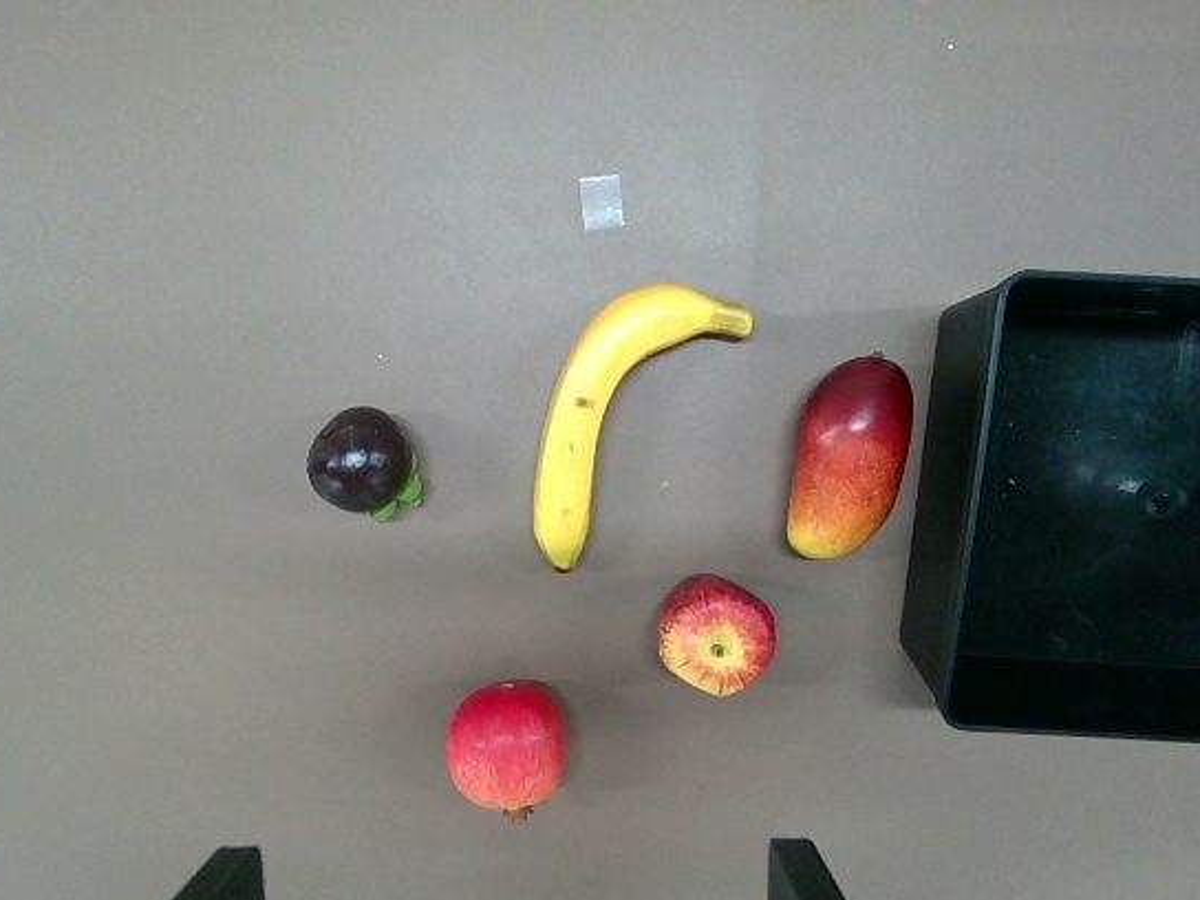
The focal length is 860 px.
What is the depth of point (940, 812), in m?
0.579
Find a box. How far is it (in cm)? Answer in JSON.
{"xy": [1090, 596], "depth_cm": 54.4}
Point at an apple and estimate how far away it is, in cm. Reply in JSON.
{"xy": [713, 627], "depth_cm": 49.2}
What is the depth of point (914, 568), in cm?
52.9
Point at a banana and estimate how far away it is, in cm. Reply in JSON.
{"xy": [645, 320], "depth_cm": 49.0}
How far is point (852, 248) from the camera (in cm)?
50.7
